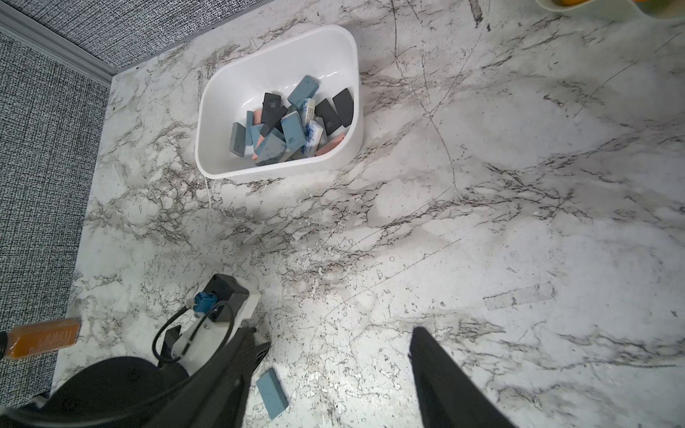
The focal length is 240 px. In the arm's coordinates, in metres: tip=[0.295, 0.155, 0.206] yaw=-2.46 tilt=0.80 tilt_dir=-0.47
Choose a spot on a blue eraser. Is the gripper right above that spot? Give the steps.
Blue eraser: at (272, 392)
Where the gripper would land: (401, 298)
Error right in the image ~ -0.161 m
Error up in the image ~ -0.111 m
Image right, in the arm's axes = (cos(yaw), sin(yaw)) = (cos(-2.46), sin(-2.46)) = (-0.777, -0.630)
Image up, in the arm's axes = (-sin(yaw), cos(yaw)) = (0.630, -0.777)
Move = error right * image right + error up * image up = -0.161 * (-0.777, -0.630) + (-0.111) * (0.630, -0.777) = (0.055, 0.188) m
Goal = tip + move = (0.295, 0.155) + (0.055, 0.188) = (0.350, 0.343) m
Distance to move = sqrt(0.055**2 + 0.188**2) = 0.196 m
Lined up (within 0.02 m)? 0.196 >= 0.02, so no
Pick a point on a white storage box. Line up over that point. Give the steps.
White storage box: at (202, 123)
Where the gripper would land: (401, 298)
Error right in the image ~ -0.269 m
Error up in the image ~ 0.226 m
Image right, in the arm's axes = (cos(yaw), sin(yaw)) = (cos(-2.46), sin(-2.46)) = (-0.777, -0.630)
Image up, in the arm's axes = (-sin(yaw), cos(yaw)) = (0.630, -0.777)
Move = error right * image right + error up * image up = -0.269 * (-0.777, -0.630) + 0.226 * (0.630, -0.777) = (0.351, -0.006) m
Goal = tip + move = (0.295, 0.155) + (0.351, -0.006) = (0.646, 0.149) m
Distance to move = sqrt(0.351**2 + (-0.006)**2) = 0.351 m
Lined up before moving (within 0.02 m)? 0.351 >= 0.02, so no
